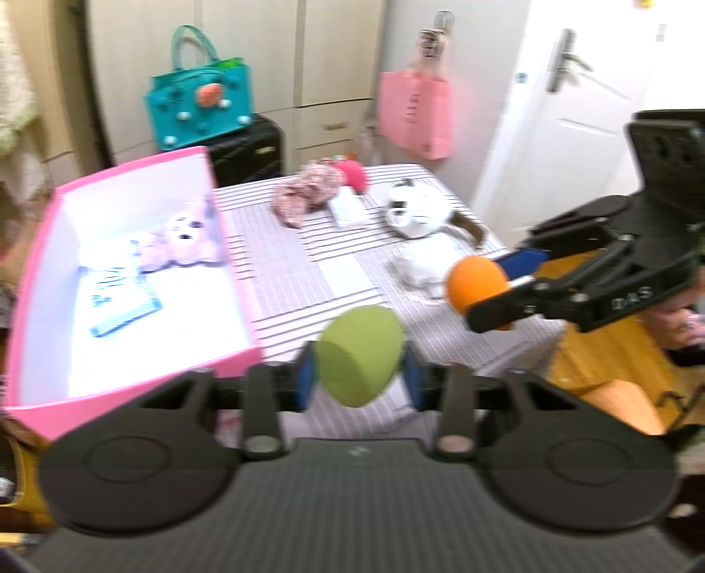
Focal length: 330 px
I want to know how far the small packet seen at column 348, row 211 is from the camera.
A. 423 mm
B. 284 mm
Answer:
A
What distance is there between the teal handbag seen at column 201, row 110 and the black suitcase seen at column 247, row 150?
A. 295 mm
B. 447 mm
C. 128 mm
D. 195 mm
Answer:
D
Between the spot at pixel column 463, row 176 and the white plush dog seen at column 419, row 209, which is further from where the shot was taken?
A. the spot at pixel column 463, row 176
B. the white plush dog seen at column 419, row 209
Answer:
A
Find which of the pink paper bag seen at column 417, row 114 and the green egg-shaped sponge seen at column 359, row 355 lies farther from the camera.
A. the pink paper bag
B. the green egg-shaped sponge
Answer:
A
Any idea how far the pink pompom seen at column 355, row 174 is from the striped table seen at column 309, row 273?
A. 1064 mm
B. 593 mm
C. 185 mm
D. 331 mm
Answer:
C
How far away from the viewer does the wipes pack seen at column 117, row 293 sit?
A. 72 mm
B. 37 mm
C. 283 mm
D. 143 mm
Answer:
C
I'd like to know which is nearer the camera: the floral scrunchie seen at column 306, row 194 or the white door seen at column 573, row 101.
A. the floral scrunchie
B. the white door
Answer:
A
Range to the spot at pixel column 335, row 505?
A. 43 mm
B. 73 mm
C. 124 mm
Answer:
A
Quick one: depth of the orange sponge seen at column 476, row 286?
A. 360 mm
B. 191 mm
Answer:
B
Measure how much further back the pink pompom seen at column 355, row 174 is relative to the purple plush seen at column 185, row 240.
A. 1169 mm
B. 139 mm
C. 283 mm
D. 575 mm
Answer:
B
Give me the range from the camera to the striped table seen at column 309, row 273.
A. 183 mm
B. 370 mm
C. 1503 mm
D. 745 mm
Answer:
B
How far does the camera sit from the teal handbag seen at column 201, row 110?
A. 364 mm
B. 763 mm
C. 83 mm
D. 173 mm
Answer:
B
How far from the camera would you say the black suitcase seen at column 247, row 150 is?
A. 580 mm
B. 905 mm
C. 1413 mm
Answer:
B
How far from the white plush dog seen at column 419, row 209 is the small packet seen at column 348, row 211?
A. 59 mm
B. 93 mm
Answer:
B
